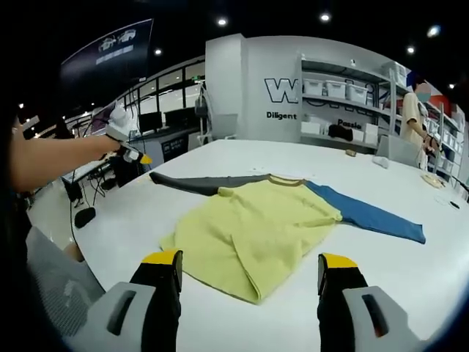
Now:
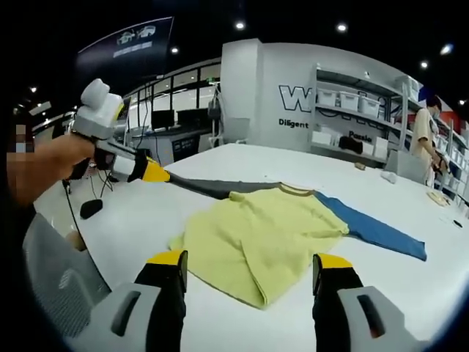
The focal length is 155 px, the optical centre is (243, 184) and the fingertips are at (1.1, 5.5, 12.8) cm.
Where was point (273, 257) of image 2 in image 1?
[264, 249]
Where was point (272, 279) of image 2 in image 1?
[264, 272]
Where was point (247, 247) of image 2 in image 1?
[237, 242]
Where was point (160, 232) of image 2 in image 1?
[152, 234]
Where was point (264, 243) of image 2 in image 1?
[255, 237]
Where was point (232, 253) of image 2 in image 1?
[223, 249]
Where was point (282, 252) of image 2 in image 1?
[273, 244]
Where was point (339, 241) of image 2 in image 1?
[333, 229]
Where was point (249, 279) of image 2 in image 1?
[242, 274]
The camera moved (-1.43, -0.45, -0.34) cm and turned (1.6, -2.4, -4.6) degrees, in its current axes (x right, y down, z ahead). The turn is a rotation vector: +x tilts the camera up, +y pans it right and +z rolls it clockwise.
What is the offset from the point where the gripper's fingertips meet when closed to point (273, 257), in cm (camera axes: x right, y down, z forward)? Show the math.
In image 1: (264, 249)
Lens distortion: small
Without the rotation = (264, 249) rotated by (-1.6, 2.4, 4.6) degrees = (265, 256)
Shift in x = 265 - 273 = -8 px, too small to triangulate
Depth by eye: about 24.5 cm
Right of the camera: about 5.2 cm
Down from the camera: about 12.6 cm
From the fingertips = (right, down, depth) - fingertips = (5.2, 12.6, 24.5) - (1.1, 5.5, 12.8) = (4.1, 7.1, 11.7) cm
Between the fingers? no
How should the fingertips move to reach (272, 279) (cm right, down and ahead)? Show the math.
In image 1: (264, 272)
Lens distortion: too large to triangulate
Depth by eye: about 20.2 cm
Right of the camera: about 4.4 cm
Down from the camera: about 14.5 cm
From the fingertips = (right, down, depth) - fingertips = (4.4, 14.5, 20.2) - (1.1, 5.5, 12.8) = (3.3, 9.0, 7.4) cm
Between the fingers? no
